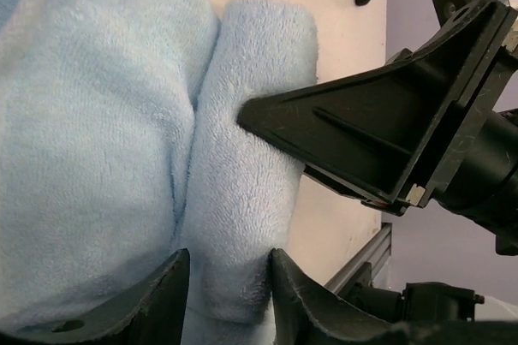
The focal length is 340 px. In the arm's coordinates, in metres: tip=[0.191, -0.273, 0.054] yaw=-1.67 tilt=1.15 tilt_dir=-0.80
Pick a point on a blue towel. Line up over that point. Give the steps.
Blue towel: at (113, 161)
Going straight down, the gripper lands at: (221, 257)
Offset right in the picture ≈ -0.038 m
Offset up in the picture ≈ 0.041 m
Picture right, in the arm's axes = (cos(yaw), sin(yaw)) = (cos(-1.67), sin(-1.67)) = (-0.099, -0.995)
Picture up, in the arm's axes = (-sin(yaw), cos(yaw)) = (0.995, -0.099)
Move = offset right · picture right + offset up · picture up = -0.038 · (-0.099, -0.995) + 0.041 · (0.995, -0.099) = (0.045, 0.034) m
New position = tip + move = (0.191, -0.273) + (0.045, 0.034) = (0.236, -0.239) m
Length of the move = √(0.045² + 0.034²) = 0.056 m
Lined up already (within 0.02 m)? 0.056 ≥ 0.02, so no
